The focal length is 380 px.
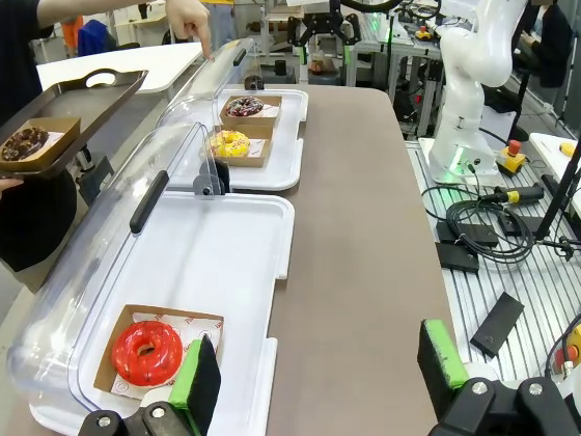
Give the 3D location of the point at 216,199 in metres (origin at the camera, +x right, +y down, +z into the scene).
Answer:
(-0.130, -0.032, 0.655)

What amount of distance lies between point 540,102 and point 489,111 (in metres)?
2.240

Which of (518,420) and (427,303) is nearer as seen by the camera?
(518,420)

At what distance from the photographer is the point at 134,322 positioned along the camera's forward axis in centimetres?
46.7

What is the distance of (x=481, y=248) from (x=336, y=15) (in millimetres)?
569

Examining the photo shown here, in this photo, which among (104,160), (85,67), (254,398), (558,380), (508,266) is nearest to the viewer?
(254,398)

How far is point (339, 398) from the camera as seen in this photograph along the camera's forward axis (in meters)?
0.416

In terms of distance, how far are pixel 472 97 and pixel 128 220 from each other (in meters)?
0.880

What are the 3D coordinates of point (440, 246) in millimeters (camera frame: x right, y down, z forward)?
(332, 62, 787)

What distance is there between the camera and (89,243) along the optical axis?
1.227 feet

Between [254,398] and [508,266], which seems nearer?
[254,398]

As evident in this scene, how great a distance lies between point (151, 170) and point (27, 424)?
382 millimetres

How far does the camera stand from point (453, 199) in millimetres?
936

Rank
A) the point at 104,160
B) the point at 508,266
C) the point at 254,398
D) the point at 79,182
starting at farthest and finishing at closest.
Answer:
the point at 104,160
the point at 79,182
the point at 508,266
the point at 254,398

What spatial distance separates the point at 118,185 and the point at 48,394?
274 mm

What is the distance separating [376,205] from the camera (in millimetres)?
685

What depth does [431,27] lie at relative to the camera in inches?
88.75

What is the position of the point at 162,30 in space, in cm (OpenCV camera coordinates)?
(-138.9, -205.7, 361.4)

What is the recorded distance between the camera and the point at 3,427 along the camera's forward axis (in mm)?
1000

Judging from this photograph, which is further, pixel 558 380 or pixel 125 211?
pixel 558 380

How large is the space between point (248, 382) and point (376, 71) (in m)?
3.111

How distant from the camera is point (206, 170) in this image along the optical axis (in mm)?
621

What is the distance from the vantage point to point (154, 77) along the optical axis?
1.249 m
